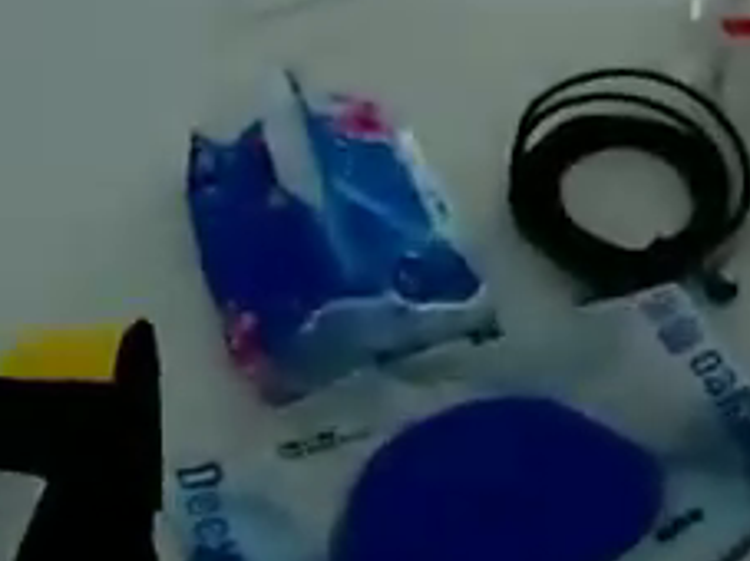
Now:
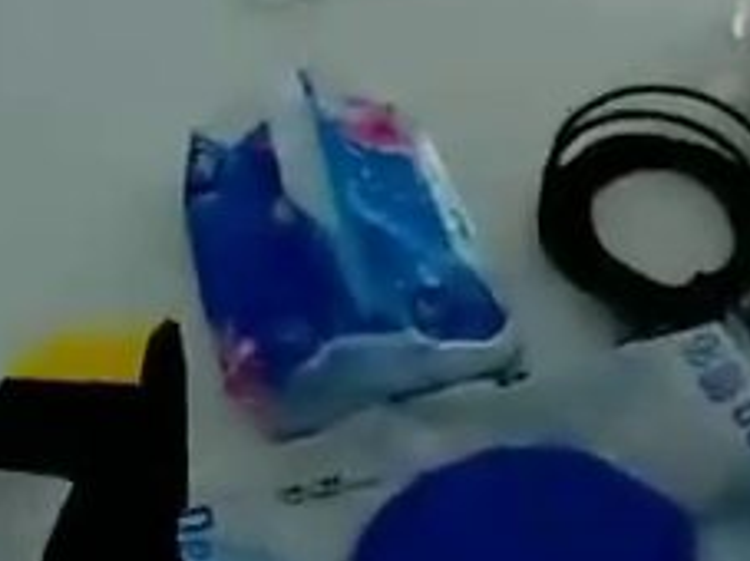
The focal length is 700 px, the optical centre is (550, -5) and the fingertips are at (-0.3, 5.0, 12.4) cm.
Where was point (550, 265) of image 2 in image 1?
[520, 236]
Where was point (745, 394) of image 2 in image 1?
[701, 345]
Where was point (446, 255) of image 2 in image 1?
[425, 231]
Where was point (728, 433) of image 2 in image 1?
[686, 382]
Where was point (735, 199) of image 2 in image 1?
[693, 170]
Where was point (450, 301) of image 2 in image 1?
[429, 271]
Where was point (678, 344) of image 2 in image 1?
[639, 302]
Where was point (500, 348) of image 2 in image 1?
[475, 309]
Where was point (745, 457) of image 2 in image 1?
[702, 402]
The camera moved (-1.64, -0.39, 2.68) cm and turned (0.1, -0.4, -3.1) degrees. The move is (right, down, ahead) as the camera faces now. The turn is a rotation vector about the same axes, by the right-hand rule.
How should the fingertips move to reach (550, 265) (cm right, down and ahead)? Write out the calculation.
Same point in image 1: (520, 236)
Lens distortion: small
Without the rotation = (520, 236) rotated by (-0.1, 0.4, 3.1) degrees = (512, 235)
Disparity in x = 512 - 550 = -38 px
Pixels from centre = 512 - 550 = -38 px
Depth = (focal length * move right - pixels from centre * move ahead) / disparity = (700 * (-1.64) - (-38) * 2.68) / (-38) = (-1148 - (-101.84)) / (-38) = -1046.16 / (-38) = 27.5 cm
Right of the camera: about 0.0 cm
Down from the camera: about 11.3 cm
From the fingertips = (right, down, depth) - fingertips = (0.0, 11.3, 27.5) - (-0.3, 5.0, 12.4) = (0.3, 6.3, 15.1) cm
Between the fingers? no
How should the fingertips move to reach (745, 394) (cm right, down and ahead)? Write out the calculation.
Same point in image 1: (701, 345)
Lens distortion: too large to triangulate
Estimated depth: about 21.2 cm
Right of the camera: about 6.9 cm
Down from the camera: about 14.2 cm
From the fingertips = (right, down, depth) - fingertips = (6.9, 14.2, 21.2) - (-0.3, 5.0, 12.4) = (7.2, 9.2, 8.8) cm
Between the fingers? no
